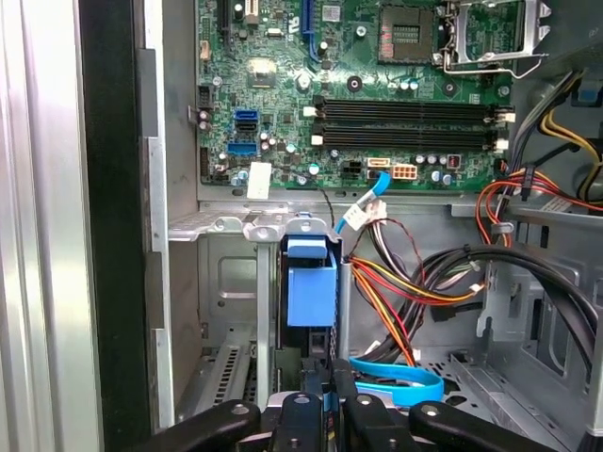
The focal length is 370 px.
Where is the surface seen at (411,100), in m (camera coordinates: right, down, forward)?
(0.085, -0.102, 0.289)

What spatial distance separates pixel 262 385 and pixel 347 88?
0.221 meters

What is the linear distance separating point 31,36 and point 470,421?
185mm

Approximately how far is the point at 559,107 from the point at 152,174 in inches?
12.80

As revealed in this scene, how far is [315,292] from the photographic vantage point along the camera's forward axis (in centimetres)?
16.2

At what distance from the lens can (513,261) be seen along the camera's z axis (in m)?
0.248

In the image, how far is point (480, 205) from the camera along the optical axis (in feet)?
0.988

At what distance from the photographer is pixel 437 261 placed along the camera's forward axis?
276mm

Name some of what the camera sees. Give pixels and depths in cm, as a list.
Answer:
- blue-railed silver disk (311, 293): 16.2 cm

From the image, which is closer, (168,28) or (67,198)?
(67,198)

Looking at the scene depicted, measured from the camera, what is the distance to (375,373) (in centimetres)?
21.3

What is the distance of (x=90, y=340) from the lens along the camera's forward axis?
0.141 metres

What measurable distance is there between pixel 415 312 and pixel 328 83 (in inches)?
7.22

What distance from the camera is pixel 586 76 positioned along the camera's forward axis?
11.58 inches

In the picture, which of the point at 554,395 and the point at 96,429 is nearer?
the point at 96,429

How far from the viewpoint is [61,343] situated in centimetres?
14.0

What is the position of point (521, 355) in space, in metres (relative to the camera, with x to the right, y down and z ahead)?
(0.166, 0.094, 0.278)

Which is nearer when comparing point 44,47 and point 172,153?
point 44,47
